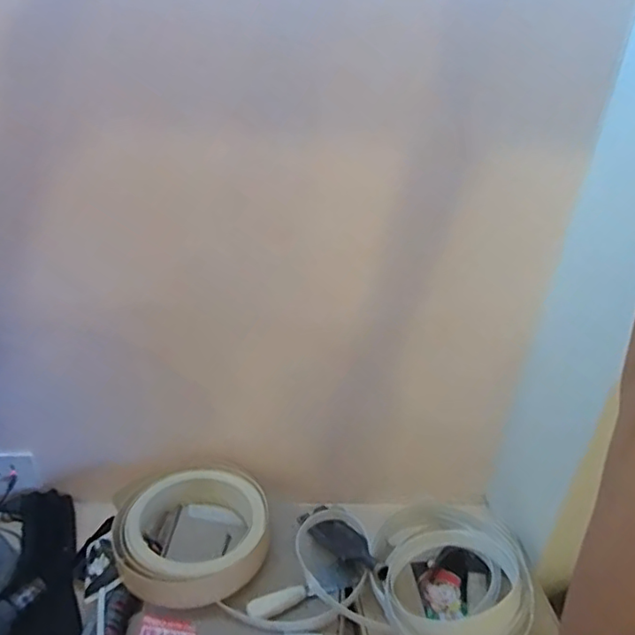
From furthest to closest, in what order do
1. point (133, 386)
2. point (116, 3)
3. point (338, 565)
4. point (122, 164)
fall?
point (133, 386)
point (338, 565)
point (122, 164)
point (116, 3)

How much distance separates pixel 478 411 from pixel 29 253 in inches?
27.03

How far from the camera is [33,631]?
2.565ft

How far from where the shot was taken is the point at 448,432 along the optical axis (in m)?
0.911

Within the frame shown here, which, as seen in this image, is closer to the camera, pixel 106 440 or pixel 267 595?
pixel 267 595

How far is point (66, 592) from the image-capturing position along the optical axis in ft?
2.727

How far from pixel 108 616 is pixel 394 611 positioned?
379 millimetres

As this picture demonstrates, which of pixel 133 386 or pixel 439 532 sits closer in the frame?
pixel 439 532

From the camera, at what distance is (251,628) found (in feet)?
2.436

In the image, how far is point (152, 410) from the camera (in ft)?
3.114

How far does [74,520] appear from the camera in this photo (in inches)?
36.47

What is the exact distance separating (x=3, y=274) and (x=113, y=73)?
303 millimetres

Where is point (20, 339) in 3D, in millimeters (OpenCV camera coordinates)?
(-427, 31, 825)

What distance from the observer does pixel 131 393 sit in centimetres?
93.0

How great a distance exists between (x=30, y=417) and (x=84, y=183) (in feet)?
1.267

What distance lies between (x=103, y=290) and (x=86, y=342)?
93 millimetres

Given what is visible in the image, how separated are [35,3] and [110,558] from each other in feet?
2.283

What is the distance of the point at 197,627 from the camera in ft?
2.425

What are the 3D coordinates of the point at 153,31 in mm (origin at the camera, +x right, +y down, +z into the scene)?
(-190, -332, 666)

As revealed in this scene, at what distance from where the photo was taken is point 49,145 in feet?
2.273

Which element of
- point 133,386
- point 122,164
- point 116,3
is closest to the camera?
point 116,3

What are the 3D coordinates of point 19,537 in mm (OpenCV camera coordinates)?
(-457, 337, 879)

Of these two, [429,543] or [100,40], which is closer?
[100,40]
